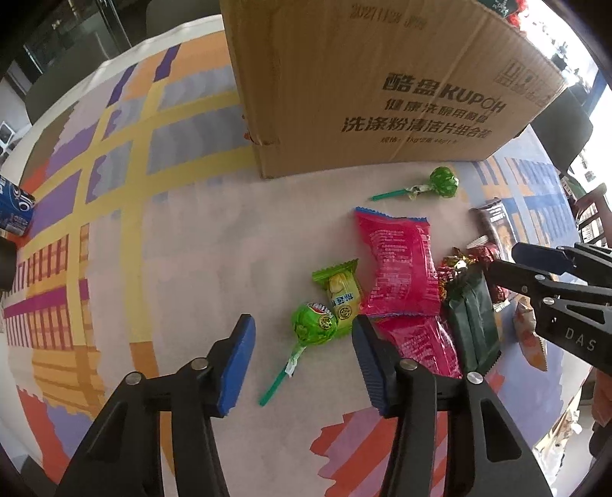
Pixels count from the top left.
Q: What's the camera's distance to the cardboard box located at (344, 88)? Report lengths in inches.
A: 3.4 in.
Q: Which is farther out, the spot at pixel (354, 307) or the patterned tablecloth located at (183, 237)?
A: I think the patterned tablecloth located at (183, 237).
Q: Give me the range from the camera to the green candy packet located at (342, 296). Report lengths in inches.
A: Roughly 5.4 in.
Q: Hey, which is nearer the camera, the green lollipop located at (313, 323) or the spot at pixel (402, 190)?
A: The green lollipop located at (313, 323) is closer to the camera.
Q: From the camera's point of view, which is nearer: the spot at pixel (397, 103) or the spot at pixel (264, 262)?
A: The spot at pixel (397, 103) is nearer the lens.
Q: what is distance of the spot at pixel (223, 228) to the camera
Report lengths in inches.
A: It's 6.2 in away.
